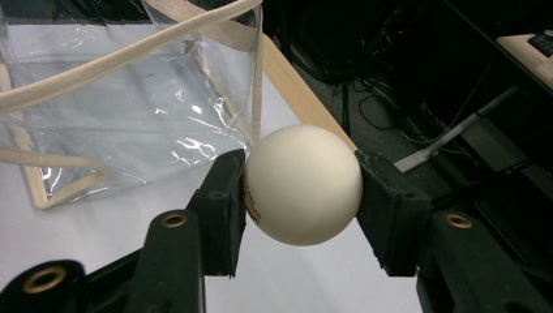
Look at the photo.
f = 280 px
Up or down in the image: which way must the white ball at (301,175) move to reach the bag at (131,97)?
Up.

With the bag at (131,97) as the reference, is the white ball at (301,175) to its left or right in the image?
Right.

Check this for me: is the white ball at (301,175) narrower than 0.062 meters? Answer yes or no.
Yes.

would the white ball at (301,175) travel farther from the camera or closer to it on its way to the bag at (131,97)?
Farther.

